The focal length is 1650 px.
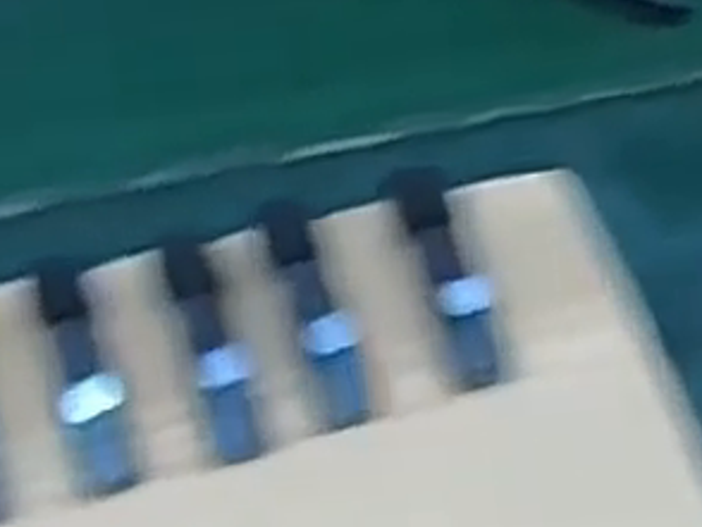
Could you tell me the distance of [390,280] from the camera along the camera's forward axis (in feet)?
1.467

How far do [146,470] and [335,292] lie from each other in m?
0.070

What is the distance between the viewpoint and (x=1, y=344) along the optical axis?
0.424 m

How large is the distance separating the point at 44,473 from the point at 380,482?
8.6cm

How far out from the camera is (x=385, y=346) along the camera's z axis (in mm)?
439

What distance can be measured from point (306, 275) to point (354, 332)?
2.3 cm

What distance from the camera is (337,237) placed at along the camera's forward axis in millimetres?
451

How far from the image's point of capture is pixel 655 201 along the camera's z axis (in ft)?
1.811

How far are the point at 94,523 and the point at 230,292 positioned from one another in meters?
0.072

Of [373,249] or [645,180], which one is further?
[645,180]

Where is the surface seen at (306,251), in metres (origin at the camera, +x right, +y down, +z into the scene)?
(-0.012, -0.003, 0.449)

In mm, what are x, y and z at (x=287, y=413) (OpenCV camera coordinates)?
(-16, 39, 430)

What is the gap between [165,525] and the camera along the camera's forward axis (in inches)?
16.46

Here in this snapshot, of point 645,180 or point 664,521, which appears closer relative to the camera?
point 664,521

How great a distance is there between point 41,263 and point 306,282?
7.1cm

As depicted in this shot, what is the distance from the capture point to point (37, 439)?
16.36 inches

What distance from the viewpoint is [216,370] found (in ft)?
1.393

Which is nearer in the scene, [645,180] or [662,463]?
[662,463]

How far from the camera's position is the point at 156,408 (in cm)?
42.4

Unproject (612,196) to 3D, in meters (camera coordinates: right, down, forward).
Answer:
(0.085, -0.022, 0.552)

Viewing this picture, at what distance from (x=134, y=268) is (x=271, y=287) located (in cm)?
3.7
